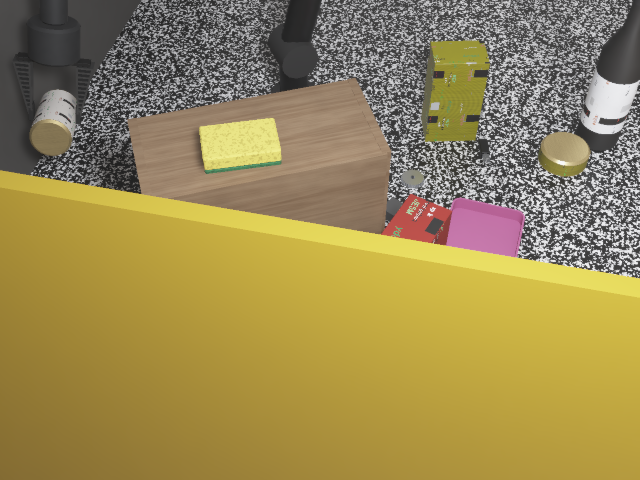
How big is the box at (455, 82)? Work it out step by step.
True size ≈ 18.2 cm
Opposite edges: (449, 140), (461, 41)
Apparent size = √((461 − 449)² + (140 − 41)²) = 100 px
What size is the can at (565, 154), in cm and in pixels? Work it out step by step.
True size ≈ 8.2 cm
Opposite edges: (540, 146), (586, 161)
Apparent size = √((586 − 540)² + (161 − 146)²) = 48 px
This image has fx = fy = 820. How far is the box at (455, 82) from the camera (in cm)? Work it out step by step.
Depth = focal length × true size ÷ apparent size = 820 × 18.2 ÷ 100 = 149.2 cm
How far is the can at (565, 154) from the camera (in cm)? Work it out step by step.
Depth = focal length × true size ÷ apparent size = 820 × 8.2 ÷ 48 = 140.1 cm
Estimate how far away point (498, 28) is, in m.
1.712
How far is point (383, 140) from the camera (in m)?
1.069
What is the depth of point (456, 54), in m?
1.372
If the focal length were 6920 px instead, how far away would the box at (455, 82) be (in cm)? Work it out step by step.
Depth = focal length × true size ÷ apparent size = 6920 × 18.2 ÷ 100 = 1259.4 cm
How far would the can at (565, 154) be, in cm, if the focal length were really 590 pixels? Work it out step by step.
Depth = focal length × true size ÷ apparent size = 590 × 8.2 ÷ 48 = 100.8 cm
